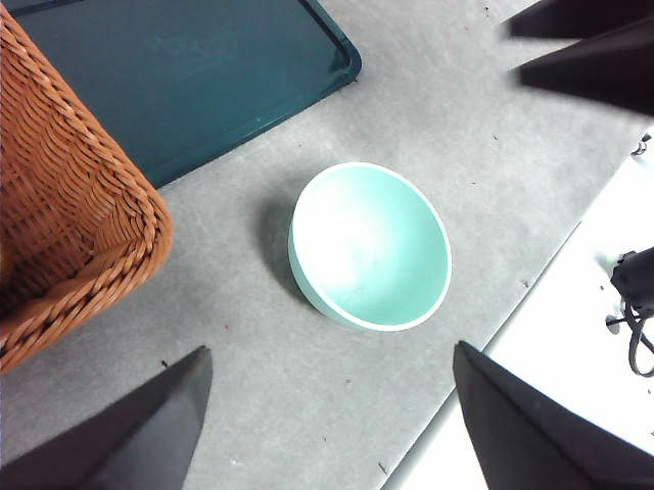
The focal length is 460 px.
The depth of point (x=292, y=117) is 38.8 centimeters.
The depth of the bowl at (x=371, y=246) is 37.6 centimeters.
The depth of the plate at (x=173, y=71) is 35.1 centimeters.
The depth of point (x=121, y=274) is 22.9 centimeters.
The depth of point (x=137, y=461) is 8.5 centimeters.
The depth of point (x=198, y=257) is 31.1 centimeters.
